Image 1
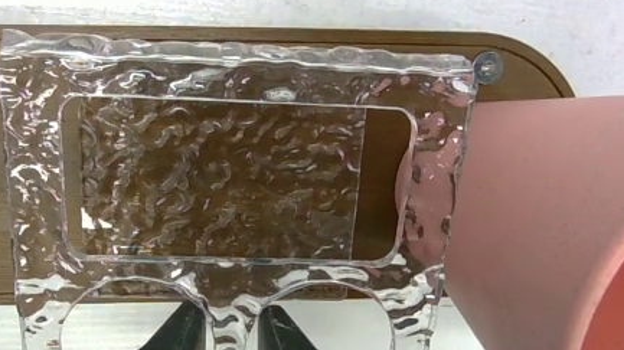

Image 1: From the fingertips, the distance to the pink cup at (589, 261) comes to 3 inches.
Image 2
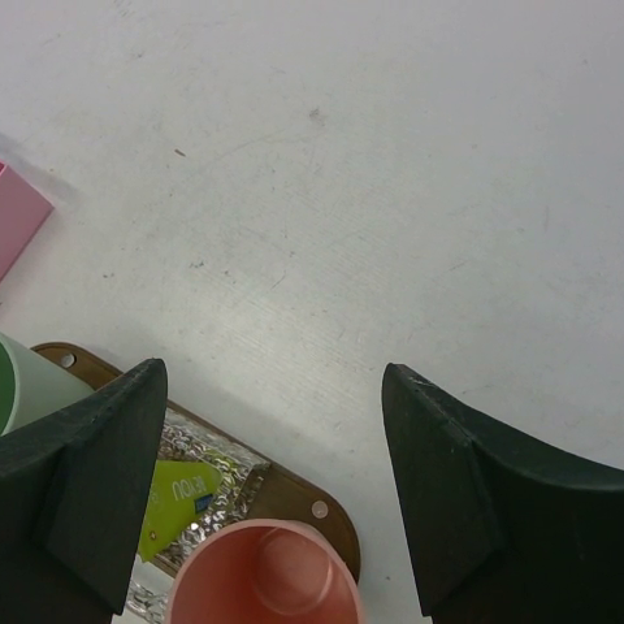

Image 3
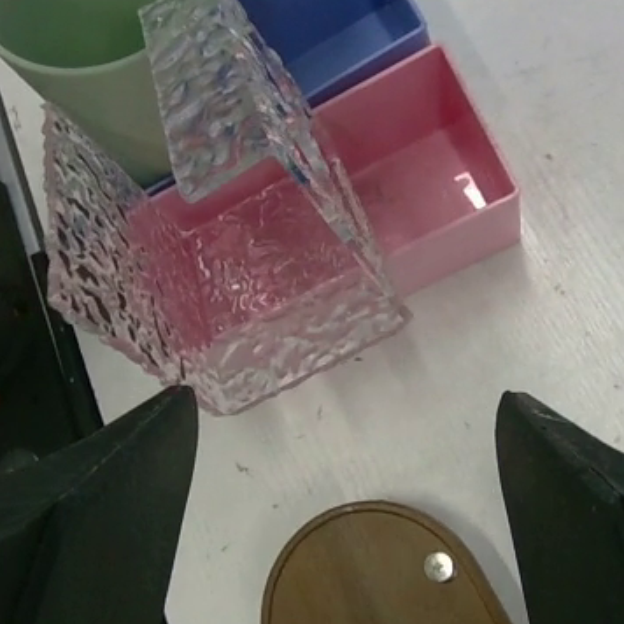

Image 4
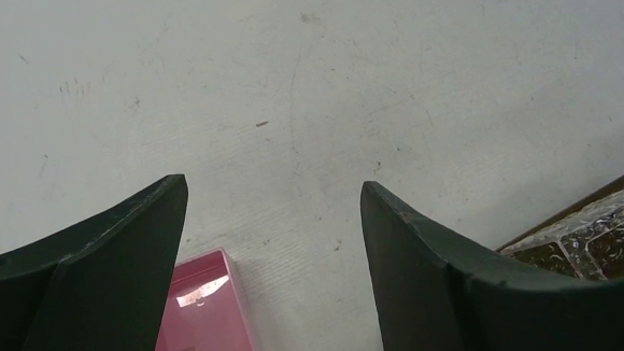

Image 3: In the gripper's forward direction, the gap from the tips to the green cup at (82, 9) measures 7 inches.
